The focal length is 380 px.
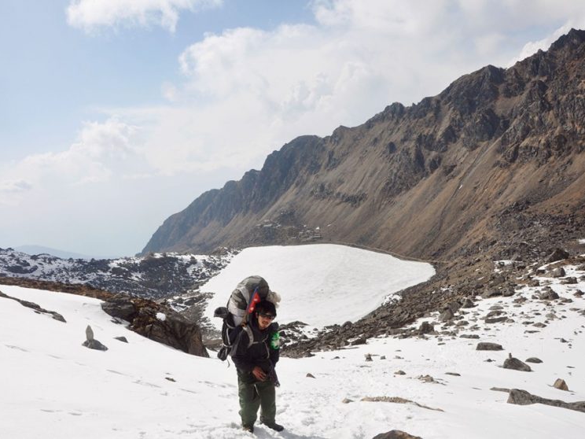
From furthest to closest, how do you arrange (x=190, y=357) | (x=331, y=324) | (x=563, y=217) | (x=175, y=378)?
(x=563, y=217)
(x=331, y=324)
(x=190, y=357)
(x=175, y=378)

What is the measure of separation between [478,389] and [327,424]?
7605 mm

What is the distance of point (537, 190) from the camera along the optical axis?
7680cm

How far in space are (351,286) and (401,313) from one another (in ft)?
81.3

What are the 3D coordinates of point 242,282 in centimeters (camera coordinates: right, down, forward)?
(-96, 120, 738)

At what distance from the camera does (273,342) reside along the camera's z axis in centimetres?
732

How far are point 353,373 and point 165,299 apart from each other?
230 ft

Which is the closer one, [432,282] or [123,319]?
[123,319]

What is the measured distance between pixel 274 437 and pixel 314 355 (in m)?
19.1

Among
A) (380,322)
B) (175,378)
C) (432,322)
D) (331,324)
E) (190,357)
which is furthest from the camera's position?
(331,324)

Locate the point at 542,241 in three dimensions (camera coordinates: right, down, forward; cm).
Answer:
(3321, 287, 4980)

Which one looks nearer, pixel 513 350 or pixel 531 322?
pixel 513 350

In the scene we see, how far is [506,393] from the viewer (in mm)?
11821

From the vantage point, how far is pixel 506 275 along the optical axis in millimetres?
34695

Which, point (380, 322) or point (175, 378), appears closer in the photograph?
point (175, 378)

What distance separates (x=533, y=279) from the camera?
98.2 feet

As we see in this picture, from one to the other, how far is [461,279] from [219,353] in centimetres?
4221

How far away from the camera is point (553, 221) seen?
5867 cm

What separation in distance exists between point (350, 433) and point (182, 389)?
15.4 ft

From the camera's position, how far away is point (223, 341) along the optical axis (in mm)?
7327

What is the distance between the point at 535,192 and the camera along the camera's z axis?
252 feet

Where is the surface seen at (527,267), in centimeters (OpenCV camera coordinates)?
(2194, 452, 3514)

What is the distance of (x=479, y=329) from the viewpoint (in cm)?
2309
